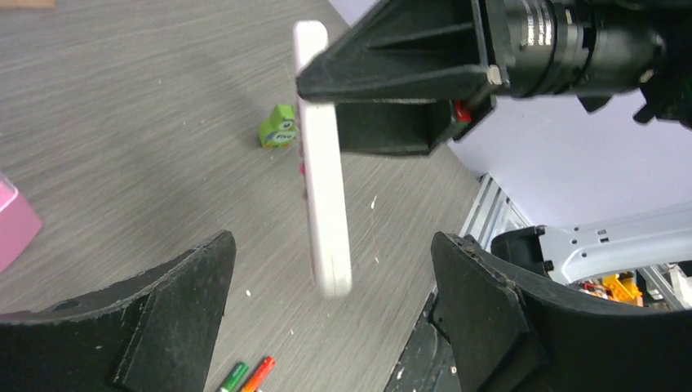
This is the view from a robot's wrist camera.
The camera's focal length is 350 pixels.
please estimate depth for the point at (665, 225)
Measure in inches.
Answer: 14.5 in
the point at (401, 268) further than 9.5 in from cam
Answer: Yes
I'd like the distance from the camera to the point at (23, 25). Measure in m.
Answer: 0.343 m
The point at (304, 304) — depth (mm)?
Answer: 391 mm
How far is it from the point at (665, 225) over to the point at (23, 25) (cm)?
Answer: 68.6 cm
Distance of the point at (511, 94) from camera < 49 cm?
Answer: Yes
